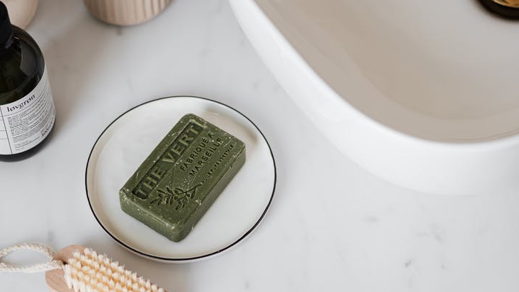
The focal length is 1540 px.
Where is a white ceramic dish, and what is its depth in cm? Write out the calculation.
Location: (142, 143)
Opposite edges: (86, 165), (272, 194)
Size in the image = √((272 - 86)² + (194 - 165)²) = 188 px
Actual size ≈ 13.9 cm
Depth = focal length × actual size / size in the image = 1540 × 13.9 / 188 = 113.9 cm
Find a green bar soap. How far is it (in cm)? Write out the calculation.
Location: (182, 177)
Opposite edges: (140, 222), (226, 131)
Size in the image = √((226 - 140)² + (222 - 131)²) = 125 px
Actual size ≈ 9.0 cm
Depth = focal length × actual size / size in the image = 1540 × 9.0 / 125 = 110.9 cm
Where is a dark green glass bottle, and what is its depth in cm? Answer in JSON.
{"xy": [1, 80], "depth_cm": 108.7}
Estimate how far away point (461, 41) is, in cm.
119.4
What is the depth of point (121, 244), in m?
1.101
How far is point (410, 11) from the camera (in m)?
1.210
